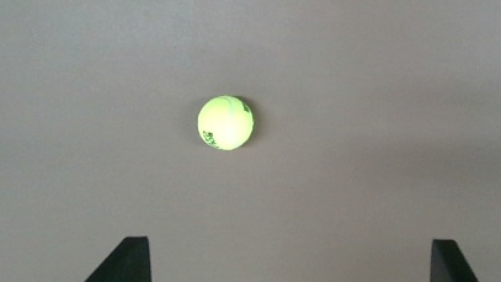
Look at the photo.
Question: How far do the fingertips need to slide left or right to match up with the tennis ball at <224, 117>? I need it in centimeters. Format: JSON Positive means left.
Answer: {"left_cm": 10.7}

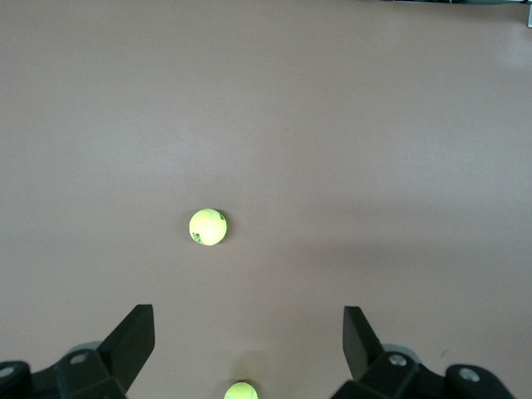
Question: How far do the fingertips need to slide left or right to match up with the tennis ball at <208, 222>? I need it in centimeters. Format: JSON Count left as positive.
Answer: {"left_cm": 9.9}

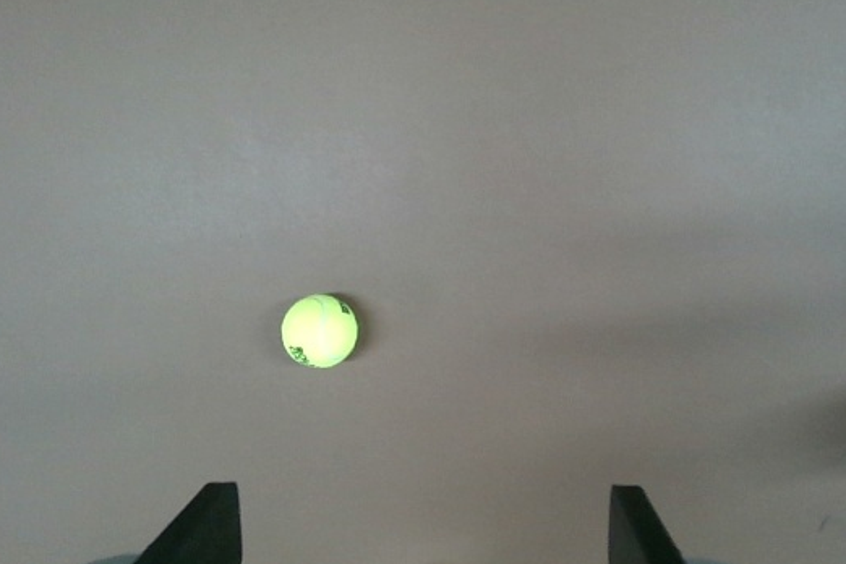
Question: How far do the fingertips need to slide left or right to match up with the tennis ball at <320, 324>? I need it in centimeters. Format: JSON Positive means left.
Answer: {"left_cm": 11.9}

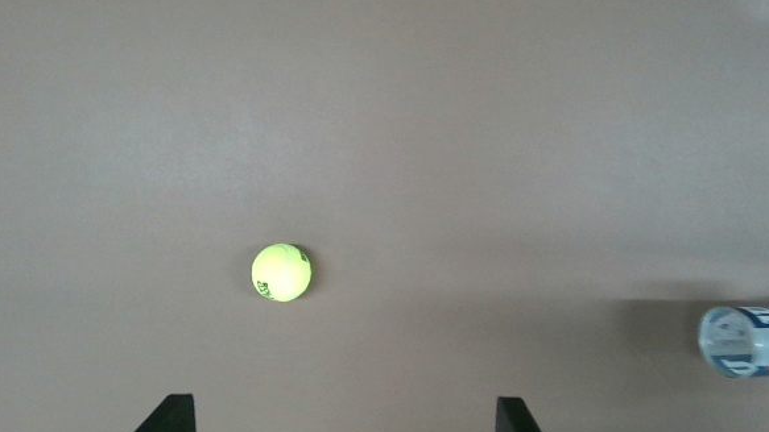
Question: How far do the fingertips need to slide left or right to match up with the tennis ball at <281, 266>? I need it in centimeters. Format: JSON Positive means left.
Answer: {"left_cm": 9.9}

